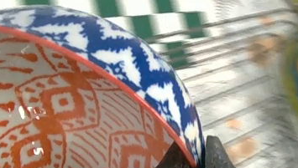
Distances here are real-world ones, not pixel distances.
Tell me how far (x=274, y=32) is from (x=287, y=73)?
0.220 feet

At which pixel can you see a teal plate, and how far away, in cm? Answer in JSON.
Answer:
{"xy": [292, 94], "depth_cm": 50.0}

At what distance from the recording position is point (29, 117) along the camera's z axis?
0.563ft

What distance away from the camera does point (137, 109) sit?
157 millimetres

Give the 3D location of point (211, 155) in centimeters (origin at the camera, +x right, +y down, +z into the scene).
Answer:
(2.0, 2.3, 11.4)

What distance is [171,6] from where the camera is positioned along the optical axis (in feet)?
1.516

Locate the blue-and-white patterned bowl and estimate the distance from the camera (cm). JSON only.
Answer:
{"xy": [56, 102], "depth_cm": 16.9}

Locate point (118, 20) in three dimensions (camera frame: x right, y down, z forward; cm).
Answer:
(-3.4, -7.3, 42.9)

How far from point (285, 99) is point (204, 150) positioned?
430mm

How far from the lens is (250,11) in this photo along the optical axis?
518mm

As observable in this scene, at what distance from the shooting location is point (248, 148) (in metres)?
0.466

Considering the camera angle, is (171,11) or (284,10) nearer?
(171,11)

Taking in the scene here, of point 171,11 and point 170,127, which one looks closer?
point 170,127

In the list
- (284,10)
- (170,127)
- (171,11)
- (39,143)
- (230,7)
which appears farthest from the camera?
(284,10)

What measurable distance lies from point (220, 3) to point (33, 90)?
1.248 ft

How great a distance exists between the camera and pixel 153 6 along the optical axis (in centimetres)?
45.2

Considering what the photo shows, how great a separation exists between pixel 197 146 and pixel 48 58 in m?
0.076

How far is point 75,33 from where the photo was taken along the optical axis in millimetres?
106

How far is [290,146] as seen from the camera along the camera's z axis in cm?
49.7
